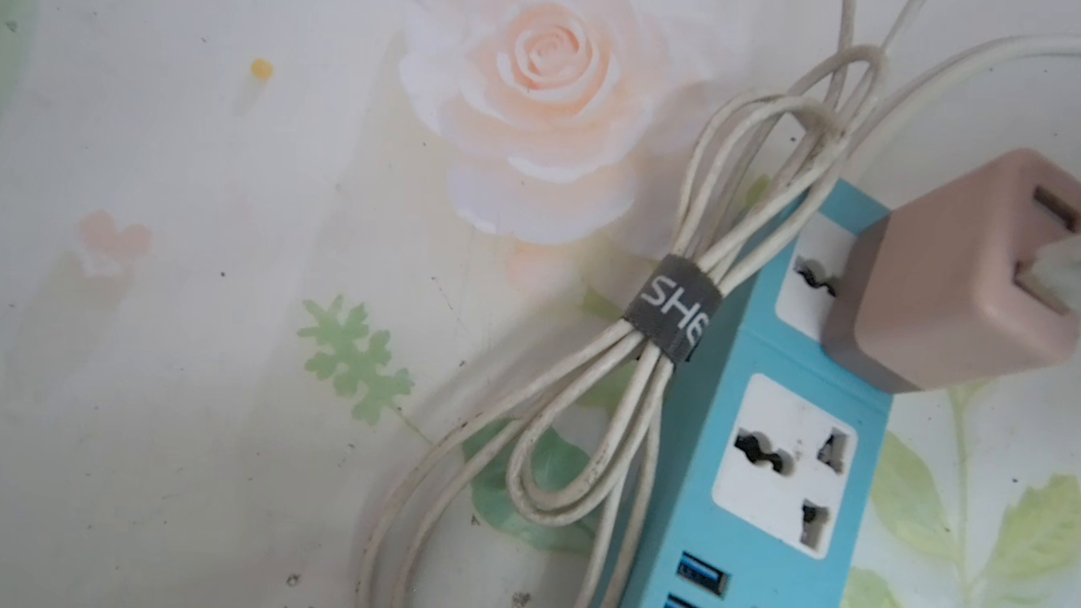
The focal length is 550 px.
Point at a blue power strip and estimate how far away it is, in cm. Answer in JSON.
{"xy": [774, 421], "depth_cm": 14.0}
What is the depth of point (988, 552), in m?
0.183
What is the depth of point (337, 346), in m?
0.148
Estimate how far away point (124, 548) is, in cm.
12.8
